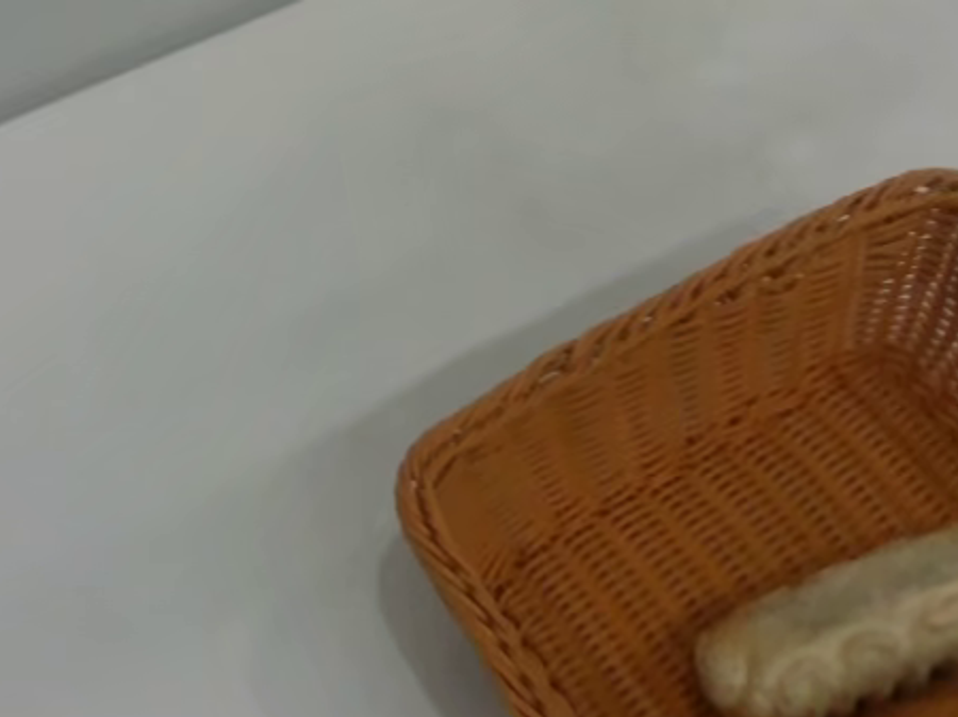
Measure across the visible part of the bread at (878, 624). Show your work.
Actual size ≈ 5.7 cm
Edge pixels: (851, 559), (904, 687)
Size in the image = sqrt((904 - 851)^2 + (687 - 559)^2) = 139 px
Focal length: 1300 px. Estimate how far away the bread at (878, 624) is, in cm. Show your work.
Depth = focal length * actual size / size in the image = 1300 * 5.7 / 139 = 53.3 cm
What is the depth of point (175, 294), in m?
0.61
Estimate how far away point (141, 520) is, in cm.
56.5
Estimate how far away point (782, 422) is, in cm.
59.5
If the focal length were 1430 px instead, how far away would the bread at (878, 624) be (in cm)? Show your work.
Depth = focal length * actual size / size in the image = 1430 * 5.7 / 139 = 58.6 cm
